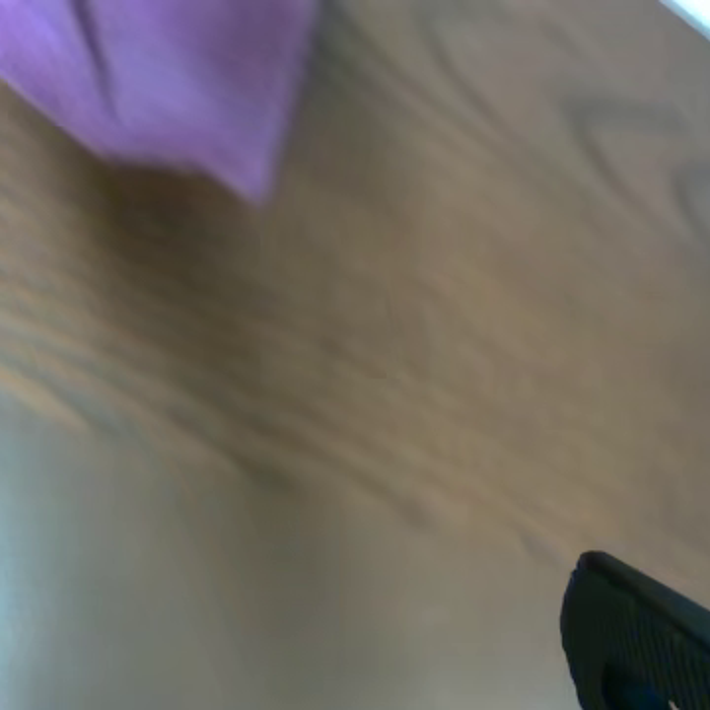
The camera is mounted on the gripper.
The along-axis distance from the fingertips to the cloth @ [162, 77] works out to 19 centimeters.
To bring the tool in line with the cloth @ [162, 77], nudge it left.
